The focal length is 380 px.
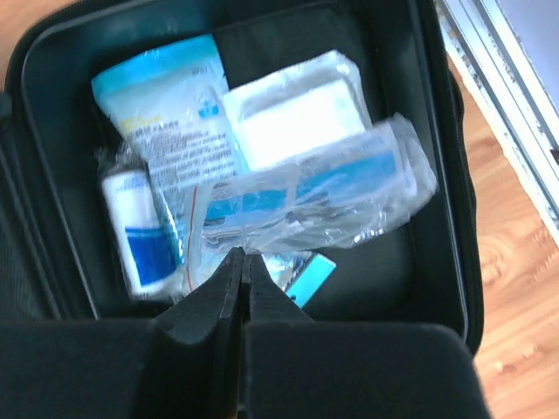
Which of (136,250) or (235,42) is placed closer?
(136,250)

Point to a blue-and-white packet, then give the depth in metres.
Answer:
[174,114], 0.251 metres

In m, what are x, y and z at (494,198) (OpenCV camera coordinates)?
(0.162, -0.008, 0.290)

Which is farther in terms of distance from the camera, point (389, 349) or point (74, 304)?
point (74, 304)

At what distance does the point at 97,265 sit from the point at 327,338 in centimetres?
23.2

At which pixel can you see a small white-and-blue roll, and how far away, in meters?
(141, 236), 0.241 meters

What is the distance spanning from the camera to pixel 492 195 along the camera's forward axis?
0.290 m

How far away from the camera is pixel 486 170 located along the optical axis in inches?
11.30

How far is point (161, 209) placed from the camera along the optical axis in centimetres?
25.4

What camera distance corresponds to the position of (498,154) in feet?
0.934

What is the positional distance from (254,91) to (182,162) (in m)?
0.069

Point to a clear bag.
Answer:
(314, 187)

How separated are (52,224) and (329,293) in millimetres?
198

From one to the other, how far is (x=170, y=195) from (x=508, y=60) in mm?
263

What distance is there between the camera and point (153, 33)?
0.754 feet

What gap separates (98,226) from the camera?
0.241 m

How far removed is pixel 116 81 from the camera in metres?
0.252

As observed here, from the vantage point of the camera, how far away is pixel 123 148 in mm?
250

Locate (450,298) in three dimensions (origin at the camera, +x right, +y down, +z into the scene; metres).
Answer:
(0.102, 0.053, 0.231)
